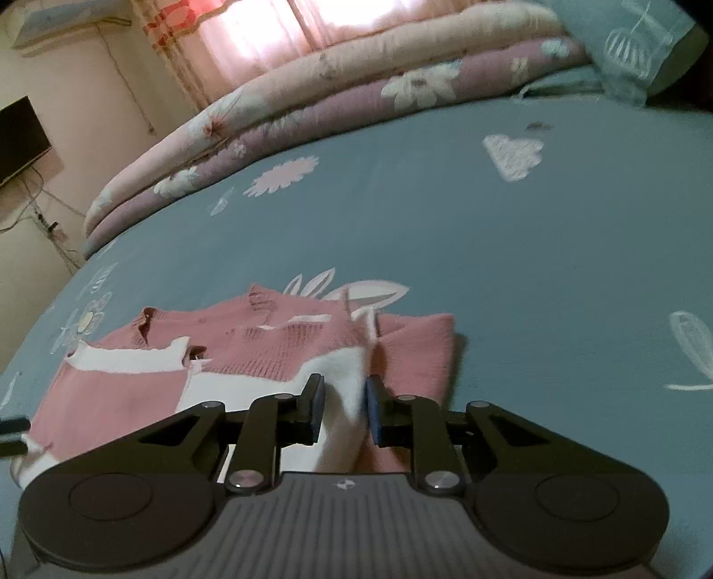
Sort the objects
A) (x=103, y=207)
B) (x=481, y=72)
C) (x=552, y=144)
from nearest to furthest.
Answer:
(x=552, y=144)
(x=481, y=72)
(x=103, y=207)

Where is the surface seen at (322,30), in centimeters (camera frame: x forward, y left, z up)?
(150.4, 14.0, 168.3)

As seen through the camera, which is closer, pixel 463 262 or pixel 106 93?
pixel 463 262

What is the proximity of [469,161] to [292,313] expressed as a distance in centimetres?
27.7

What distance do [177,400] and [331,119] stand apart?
0.650 m

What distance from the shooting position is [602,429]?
11.6 centimetres

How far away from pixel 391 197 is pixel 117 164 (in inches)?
87.64

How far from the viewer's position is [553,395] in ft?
0.460

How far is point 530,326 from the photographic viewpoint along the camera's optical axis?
17.3cm

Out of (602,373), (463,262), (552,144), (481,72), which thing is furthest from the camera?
(481,72)

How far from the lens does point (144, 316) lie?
1.176 ft

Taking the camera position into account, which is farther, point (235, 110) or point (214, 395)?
point (235, 110)

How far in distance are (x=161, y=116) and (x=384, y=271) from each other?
8.741 ft

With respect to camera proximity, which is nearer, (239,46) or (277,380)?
(277,380)

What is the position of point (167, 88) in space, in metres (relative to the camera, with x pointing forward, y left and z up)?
(1.856, 1.351, 1.661)

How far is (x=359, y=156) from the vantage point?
19.37 inches

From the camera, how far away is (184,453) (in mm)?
64

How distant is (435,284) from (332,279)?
0.294 ft

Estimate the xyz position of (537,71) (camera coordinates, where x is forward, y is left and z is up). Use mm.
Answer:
(446, -375, 462)

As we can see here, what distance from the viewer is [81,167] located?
143.0 centimetres

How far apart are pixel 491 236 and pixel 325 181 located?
295 millimetres

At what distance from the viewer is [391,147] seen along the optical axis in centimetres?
47.2

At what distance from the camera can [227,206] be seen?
0.570 metres
